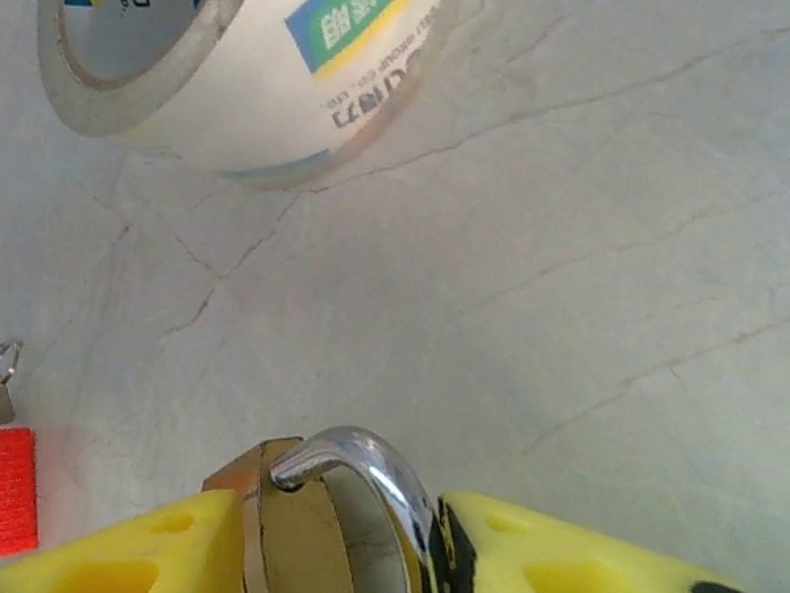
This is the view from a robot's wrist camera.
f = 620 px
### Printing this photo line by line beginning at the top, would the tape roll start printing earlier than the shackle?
Yes

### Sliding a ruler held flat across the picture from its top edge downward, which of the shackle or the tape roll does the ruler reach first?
The tape roll

